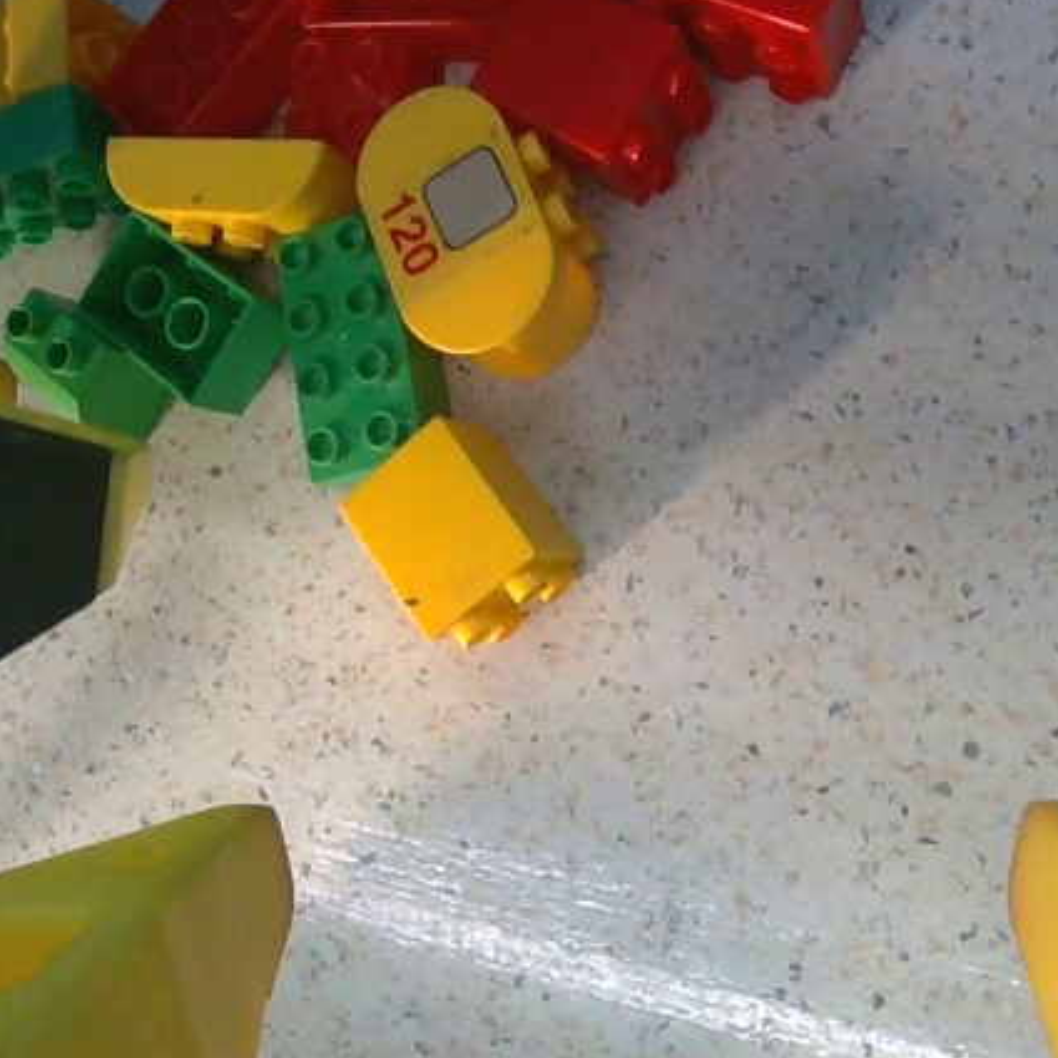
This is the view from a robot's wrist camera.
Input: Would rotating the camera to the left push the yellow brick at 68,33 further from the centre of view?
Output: no
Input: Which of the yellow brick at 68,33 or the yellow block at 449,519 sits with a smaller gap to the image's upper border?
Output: the yellow brick
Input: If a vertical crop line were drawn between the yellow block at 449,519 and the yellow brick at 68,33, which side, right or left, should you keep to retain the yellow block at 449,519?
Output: right
